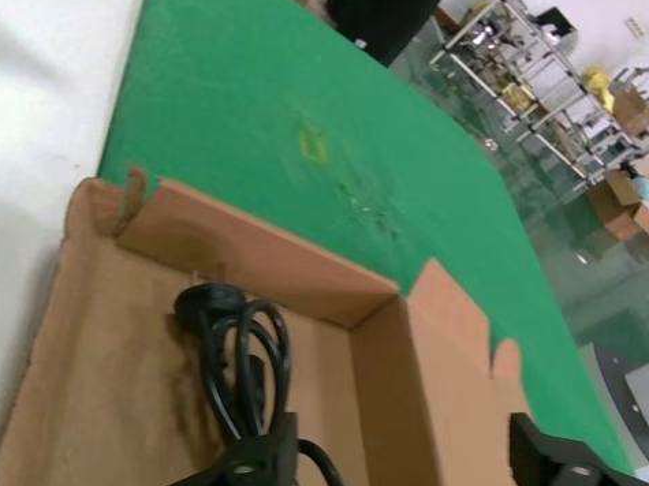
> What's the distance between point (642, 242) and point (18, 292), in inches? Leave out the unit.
248.8
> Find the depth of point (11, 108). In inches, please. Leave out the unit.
12.4
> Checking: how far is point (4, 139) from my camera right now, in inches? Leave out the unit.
11.8
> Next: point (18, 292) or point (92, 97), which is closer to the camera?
point (18, 292)
